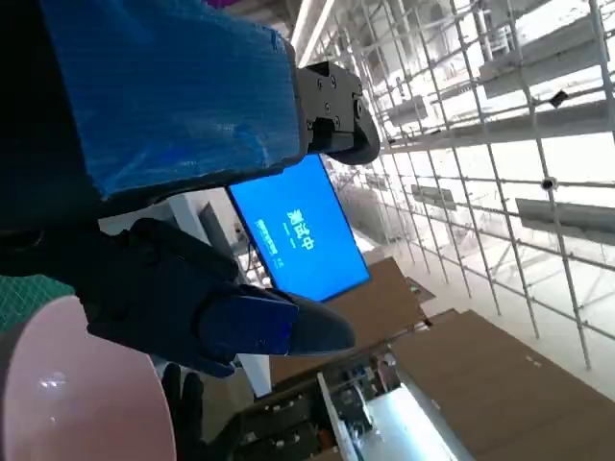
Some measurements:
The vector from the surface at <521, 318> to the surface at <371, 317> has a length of 5 ft.
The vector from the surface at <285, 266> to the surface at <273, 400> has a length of 7 ft.
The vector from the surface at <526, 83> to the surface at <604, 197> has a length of 3 ft.
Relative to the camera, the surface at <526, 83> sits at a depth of 9 ft.
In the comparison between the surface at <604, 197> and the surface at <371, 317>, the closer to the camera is the surface at <604, 197>.
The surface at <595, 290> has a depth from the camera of 10 ft.
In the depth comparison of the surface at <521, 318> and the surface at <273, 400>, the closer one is the surface at <273, 400>.
